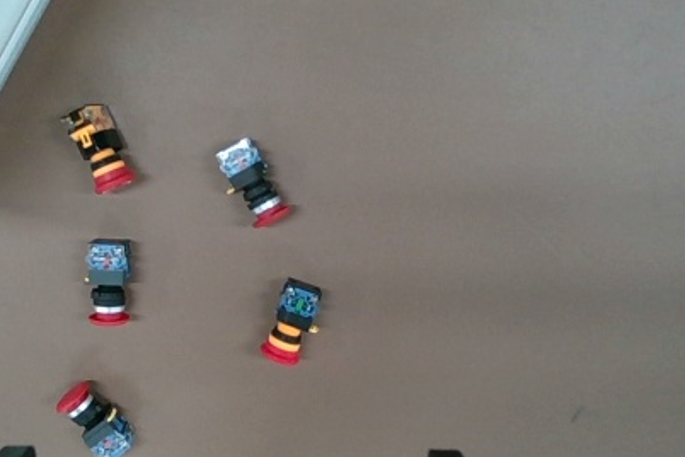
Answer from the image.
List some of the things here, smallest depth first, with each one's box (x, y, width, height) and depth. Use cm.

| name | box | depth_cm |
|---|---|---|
| small toy figure | [61, 104, 75, 90] | 57.3 |
| small toy figure | [216, 138, 75, 90] | 58.1 |
| small toy figure | [85, 239, 46, 87] | 60.1 |
| small toy figure | [261, 278, 61, 89] | 60.3 |

